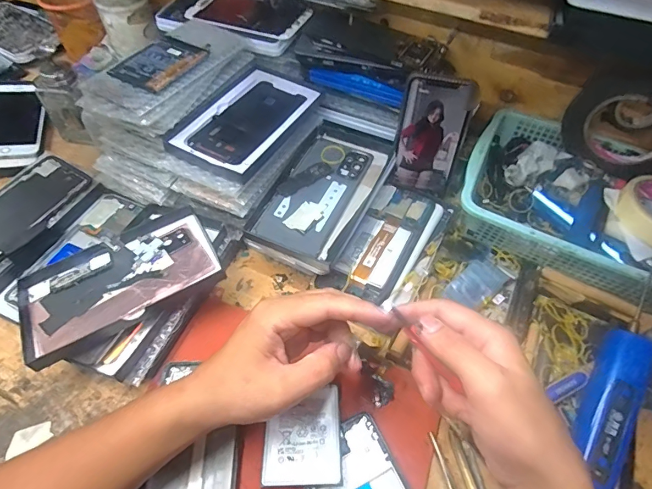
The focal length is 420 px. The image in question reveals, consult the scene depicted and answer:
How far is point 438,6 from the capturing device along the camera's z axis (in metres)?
0.41

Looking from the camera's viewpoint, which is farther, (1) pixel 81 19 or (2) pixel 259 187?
(1) pixel 81 19

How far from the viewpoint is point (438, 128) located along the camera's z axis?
0.47 metres

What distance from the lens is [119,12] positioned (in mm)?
579

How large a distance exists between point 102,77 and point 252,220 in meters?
0.20

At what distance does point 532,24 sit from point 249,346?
1.265 feet

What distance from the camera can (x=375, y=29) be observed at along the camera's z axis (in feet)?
1.66

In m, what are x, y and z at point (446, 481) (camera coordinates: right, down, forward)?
(0.100, 0.197, 0.347)

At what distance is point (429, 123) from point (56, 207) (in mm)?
421

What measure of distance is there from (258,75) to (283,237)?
0.21 m

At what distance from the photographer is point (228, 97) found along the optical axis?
46.8 cm

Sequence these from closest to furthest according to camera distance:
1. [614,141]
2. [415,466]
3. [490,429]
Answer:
[490,429]
[415,466]
[614,141]

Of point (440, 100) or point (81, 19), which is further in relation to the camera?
point (81, 19)

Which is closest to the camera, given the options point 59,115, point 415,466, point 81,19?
point 415,466

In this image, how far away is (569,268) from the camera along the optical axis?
435 mm

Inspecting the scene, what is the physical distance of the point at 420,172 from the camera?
0.50 meters

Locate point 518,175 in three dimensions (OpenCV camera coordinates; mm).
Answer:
(224, -80, 486)

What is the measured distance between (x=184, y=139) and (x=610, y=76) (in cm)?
45.5

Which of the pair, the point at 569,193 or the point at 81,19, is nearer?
the point at 569,193

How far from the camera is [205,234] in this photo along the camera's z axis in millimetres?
431

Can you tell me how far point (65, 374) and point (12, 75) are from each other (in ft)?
1.69

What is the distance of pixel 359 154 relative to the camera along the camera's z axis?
0.48 m

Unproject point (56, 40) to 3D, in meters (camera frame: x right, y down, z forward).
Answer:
(-0.429, -0.326, 0.665)
